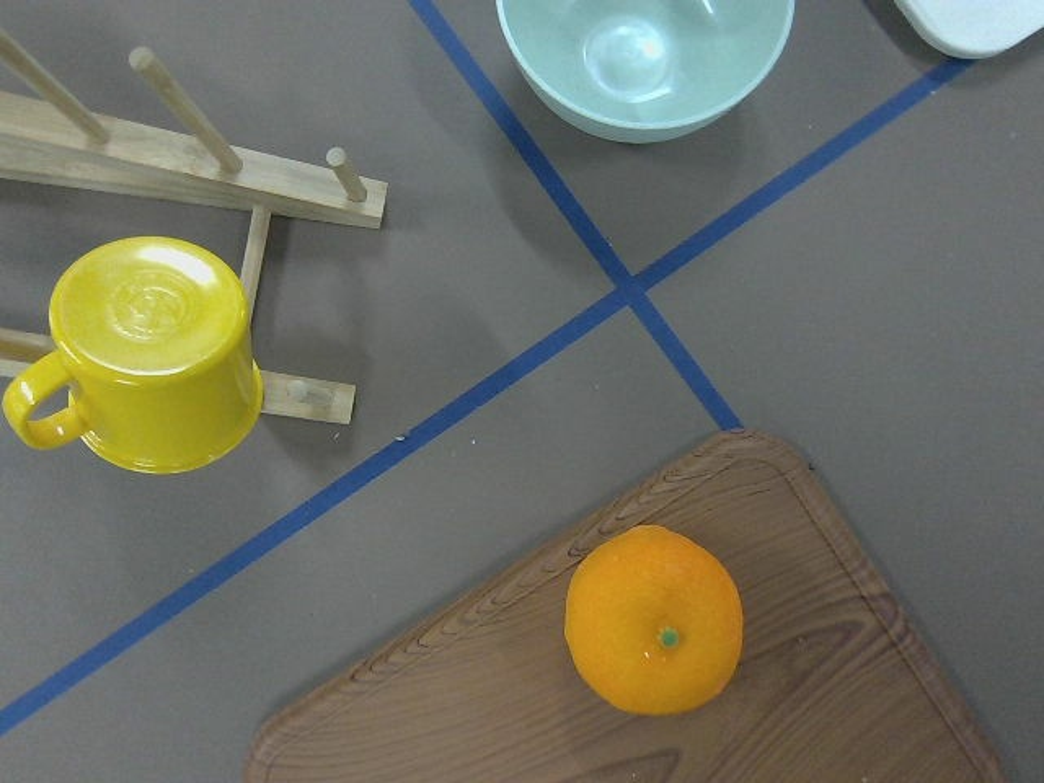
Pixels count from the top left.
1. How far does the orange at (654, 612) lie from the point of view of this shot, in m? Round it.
0.29 meters.
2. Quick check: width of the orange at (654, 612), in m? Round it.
0.07 meters.
